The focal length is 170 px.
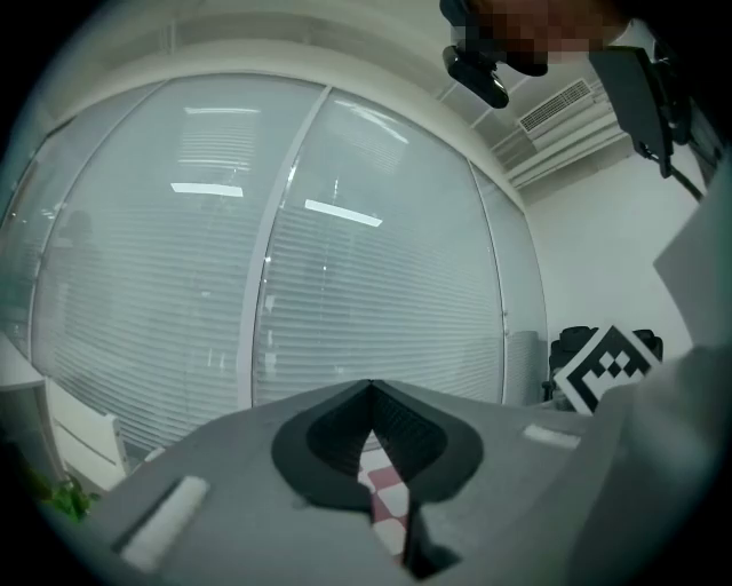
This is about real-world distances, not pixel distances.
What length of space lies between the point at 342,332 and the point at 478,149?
2056 millimetres

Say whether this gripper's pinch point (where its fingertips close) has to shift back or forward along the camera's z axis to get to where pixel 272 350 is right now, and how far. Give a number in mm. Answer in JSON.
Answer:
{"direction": "forward", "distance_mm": 254}

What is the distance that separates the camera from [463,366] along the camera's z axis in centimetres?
59.2

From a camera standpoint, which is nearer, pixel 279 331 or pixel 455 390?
pixel 279 331

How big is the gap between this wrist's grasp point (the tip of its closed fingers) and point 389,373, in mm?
404

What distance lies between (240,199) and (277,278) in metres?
0.253

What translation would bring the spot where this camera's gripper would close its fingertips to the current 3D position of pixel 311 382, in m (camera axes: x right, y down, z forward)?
(-0.144, 0.166, 0.274)

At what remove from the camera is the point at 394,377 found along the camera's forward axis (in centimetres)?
47.1

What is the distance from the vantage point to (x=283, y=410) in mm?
64

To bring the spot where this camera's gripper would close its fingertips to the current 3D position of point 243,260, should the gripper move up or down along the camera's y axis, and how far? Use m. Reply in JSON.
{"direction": "up", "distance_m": 0.134}

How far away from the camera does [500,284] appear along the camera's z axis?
0.796 metres

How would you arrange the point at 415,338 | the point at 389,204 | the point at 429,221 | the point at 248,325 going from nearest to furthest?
the point at 248,325, the point at 415,338, the point at 389,204, the point at 429,221

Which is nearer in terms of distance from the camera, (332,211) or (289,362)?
(289,362)

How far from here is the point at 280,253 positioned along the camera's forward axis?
407mm

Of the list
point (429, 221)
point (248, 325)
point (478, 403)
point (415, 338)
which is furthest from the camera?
point (429, 221)

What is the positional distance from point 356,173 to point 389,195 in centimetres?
14.5

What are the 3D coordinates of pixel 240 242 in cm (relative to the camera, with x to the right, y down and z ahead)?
(-31.5, -12.8, 36.5)

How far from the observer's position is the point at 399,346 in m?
0.497

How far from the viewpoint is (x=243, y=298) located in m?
0.351

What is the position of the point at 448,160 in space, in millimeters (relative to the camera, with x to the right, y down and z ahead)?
(509, -829, 862)

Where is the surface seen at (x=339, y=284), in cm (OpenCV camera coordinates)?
(-7.6, -2.4, 45.8)

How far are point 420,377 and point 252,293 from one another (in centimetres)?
52.9

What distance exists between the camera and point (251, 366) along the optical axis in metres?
0.316

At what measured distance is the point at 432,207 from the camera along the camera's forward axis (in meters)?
0.676

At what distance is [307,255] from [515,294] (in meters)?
1.167

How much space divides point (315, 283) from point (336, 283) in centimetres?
5.8

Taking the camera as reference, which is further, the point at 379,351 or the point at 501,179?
the point at 501,179
